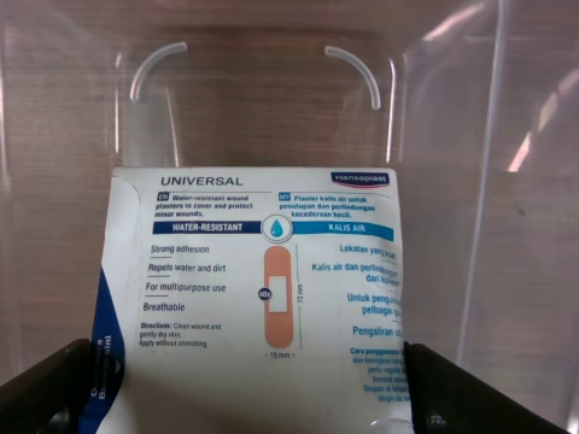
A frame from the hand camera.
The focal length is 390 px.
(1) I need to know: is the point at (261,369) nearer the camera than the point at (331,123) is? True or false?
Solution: true
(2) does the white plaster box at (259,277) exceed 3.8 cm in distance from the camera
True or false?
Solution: true
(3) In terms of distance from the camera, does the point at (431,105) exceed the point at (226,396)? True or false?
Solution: true
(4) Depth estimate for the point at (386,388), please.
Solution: about 8.5 cm
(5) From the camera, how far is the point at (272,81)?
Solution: about 15.9 cm
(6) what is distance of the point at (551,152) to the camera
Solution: about 17.2 cm
